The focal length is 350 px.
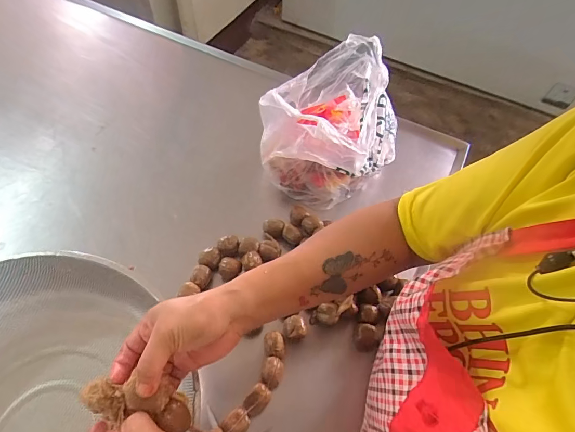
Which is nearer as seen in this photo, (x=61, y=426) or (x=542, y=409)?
(x=542, y=409)

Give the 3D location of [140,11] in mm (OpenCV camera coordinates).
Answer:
(-878, -1220, 2104)

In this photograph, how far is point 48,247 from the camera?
57.9 cm

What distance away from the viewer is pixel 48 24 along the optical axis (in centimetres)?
89.5

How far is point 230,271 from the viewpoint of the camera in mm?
546

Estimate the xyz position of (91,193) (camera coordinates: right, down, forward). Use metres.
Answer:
(-0.359, -0.040, 0.644)

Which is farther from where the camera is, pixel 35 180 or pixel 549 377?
pixel 35 180

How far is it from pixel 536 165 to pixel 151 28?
0.97m

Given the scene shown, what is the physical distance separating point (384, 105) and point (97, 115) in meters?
0.58

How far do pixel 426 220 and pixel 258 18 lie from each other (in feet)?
8.04

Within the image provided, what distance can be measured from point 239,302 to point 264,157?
362 mm

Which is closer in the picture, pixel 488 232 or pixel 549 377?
pixel 549 377

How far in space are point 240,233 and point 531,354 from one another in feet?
1.64

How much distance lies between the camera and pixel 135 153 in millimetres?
697

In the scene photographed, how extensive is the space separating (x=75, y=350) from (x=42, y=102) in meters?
0.56

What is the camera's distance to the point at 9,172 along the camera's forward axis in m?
0.67

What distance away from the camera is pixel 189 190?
2.250 ft

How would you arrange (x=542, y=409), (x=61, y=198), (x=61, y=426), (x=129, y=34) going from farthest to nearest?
1. (x=129, y=34)
2. (x=61, y=198)
3. (x=61, y=426)
4. (x=542, y=409)

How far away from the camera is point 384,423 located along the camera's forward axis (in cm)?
28.7

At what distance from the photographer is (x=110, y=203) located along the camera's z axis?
2.098ft

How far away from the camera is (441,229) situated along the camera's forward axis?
0.33 metres

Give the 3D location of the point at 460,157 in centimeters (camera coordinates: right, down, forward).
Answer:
(36.3, -12.2, 73.7)

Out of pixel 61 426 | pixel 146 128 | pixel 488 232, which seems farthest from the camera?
pixel 146 128
